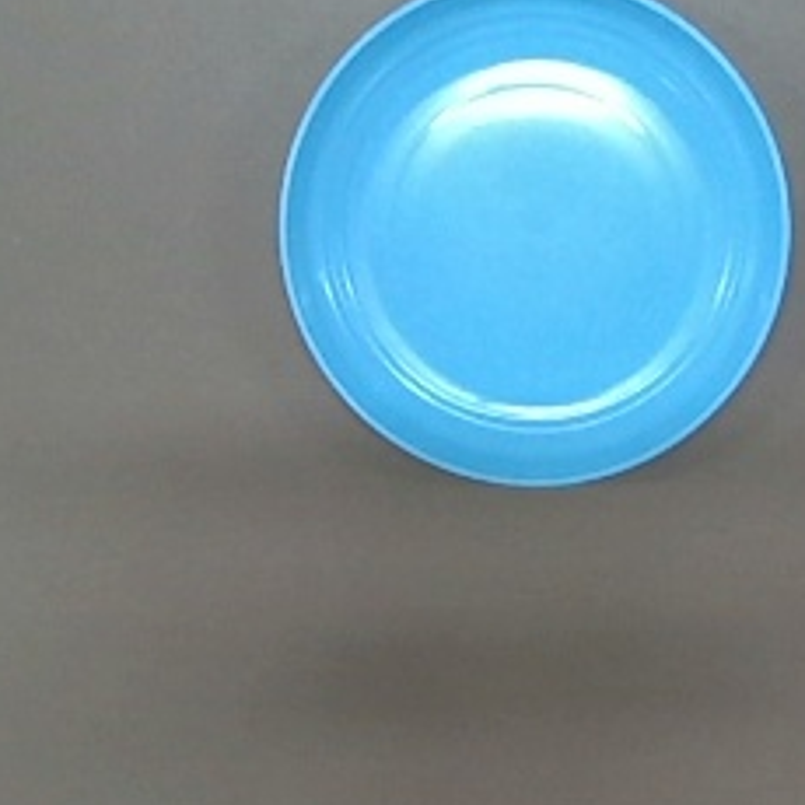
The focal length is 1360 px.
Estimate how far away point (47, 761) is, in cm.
60.2
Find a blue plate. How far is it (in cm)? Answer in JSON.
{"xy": [540, 225], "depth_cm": 54.4}
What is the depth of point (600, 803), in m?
0.609
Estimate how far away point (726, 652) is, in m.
0.592
